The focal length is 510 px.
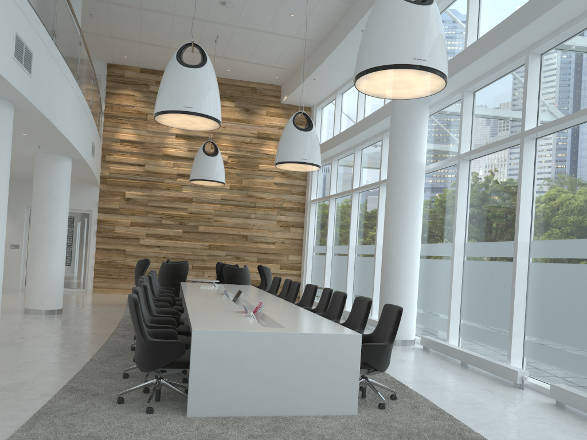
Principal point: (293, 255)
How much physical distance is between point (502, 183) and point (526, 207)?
79 cm

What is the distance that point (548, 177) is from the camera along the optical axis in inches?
247

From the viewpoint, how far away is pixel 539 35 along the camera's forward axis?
244 inches

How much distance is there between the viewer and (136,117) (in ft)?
49.0

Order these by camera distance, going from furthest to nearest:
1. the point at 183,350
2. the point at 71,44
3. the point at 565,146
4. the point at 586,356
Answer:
the point at 71,44 → the point at 565,146 → the point at 586,356 → the point at 183,350

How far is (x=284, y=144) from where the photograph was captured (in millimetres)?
9281

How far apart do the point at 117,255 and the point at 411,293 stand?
947 cm

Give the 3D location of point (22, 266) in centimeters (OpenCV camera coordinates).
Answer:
(-772, 33, 1449)

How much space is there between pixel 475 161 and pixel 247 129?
29.7ft

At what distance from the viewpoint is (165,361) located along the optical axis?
14.2 ft

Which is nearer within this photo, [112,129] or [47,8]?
[47,8]

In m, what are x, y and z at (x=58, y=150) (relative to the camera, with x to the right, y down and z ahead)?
(-4.38, -1.94, 9.46)

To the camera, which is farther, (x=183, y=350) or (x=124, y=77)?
(x=124, y=77)

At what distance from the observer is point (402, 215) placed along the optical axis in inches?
342

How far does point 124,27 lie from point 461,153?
8.87 metres

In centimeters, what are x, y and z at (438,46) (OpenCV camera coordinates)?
(129, -185, 451)

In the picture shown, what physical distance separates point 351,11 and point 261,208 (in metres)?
6.62

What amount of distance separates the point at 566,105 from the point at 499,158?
1.36m

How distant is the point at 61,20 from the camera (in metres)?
7.60

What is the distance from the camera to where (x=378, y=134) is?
11.4 metres

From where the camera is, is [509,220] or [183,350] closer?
[183,350]

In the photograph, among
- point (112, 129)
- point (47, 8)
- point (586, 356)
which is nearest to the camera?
point (586, 356)

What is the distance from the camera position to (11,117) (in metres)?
6.34
